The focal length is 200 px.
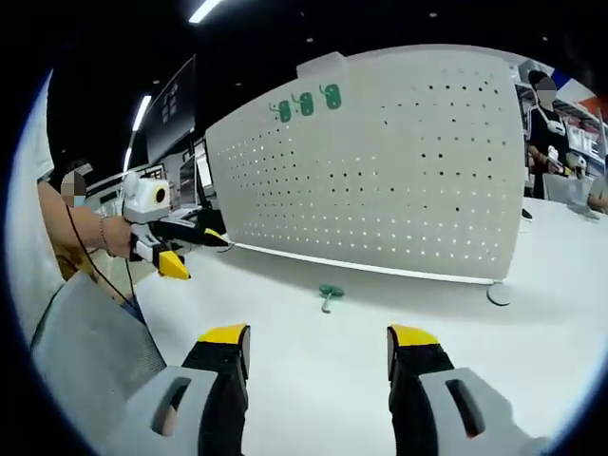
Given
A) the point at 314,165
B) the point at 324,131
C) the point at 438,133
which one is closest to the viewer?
the point at 438,133

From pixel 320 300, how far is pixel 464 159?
310mm

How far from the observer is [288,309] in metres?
0.304

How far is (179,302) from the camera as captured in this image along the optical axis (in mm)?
341

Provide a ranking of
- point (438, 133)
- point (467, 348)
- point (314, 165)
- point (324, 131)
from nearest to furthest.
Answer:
point (467, 348) → point (438, 133) → point (324, 131) → point (314, 165)

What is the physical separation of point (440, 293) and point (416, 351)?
25.5 cm

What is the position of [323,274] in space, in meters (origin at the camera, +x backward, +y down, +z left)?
(-0.387, 0.079, -0.016)

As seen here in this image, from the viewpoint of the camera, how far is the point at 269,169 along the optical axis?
1.328ft

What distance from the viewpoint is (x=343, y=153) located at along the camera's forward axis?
1.010 ft

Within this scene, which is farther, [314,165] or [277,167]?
[277,167]

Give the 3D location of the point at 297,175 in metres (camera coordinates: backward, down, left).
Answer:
(-0.372, -0.112, 0.033)

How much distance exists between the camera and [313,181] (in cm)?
36.1

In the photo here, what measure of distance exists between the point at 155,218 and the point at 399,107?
409 mm

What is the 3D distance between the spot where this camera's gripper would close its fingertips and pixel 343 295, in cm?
19.6

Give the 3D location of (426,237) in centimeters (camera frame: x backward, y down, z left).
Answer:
(-28.8, 0.5, -17.7)

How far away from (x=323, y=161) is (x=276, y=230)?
0.205 m

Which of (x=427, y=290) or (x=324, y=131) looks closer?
(x=427, y=290)

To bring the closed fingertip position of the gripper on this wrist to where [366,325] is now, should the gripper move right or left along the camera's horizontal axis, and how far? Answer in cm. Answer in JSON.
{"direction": "right", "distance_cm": 5.8}

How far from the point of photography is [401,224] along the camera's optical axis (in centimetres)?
30.3

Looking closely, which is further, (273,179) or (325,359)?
(273,179)

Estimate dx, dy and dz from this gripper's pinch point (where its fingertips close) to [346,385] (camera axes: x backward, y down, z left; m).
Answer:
(-0.040, 0.106, -0.022)

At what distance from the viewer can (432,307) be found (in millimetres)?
246

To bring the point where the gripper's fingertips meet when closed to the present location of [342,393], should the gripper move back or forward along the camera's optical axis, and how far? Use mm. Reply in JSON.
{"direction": "forward", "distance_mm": 31}

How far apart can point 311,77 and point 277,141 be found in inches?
5.67

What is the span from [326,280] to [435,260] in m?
0.199

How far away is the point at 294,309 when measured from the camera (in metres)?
0.302

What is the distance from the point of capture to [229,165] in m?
0.473
